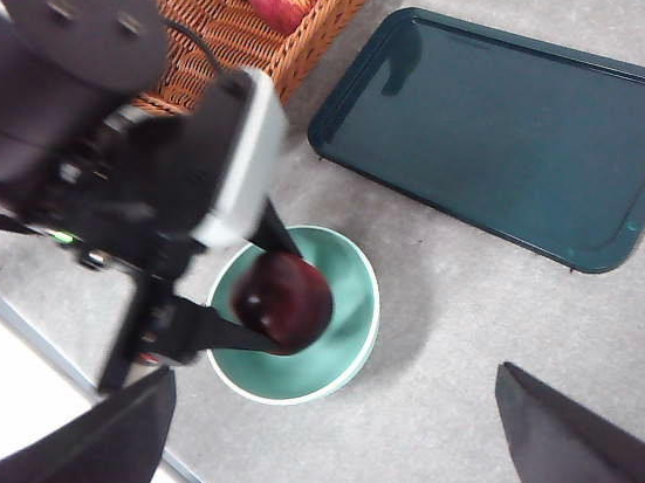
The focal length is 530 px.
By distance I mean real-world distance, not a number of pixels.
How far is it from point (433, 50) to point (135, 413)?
1.401 ft

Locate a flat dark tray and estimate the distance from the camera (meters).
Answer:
(502, 129), 0.404 meters

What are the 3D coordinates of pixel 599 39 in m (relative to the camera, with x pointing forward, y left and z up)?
(0.413, -0.217, 0.158)

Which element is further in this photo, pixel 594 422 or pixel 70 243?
pixel 70 243

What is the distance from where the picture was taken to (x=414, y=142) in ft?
1.391

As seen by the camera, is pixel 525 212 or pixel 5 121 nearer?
pixel 5 121

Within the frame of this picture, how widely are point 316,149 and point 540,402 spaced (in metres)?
0.372

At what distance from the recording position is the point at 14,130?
0.519 feet

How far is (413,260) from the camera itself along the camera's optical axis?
384 millimetres

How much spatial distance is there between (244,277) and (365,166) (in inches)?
6.74

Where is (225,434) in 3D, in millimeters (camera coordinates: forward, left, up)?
(373, 69, -137)

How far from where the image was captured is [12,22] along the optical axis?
0.449ft

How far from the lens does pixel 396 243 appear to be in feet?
1.294

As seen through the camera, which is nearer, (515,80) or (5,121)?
(5,121)

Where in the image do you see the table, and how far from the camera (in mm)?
[455,363], 344 mm

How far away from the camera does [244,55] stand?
20.47 inches

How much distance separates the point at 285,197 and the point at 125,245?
0.804ft

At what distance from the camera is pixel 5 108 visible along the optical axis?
5.99 inches

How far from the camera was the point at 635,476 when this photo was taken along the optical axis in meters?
0.073
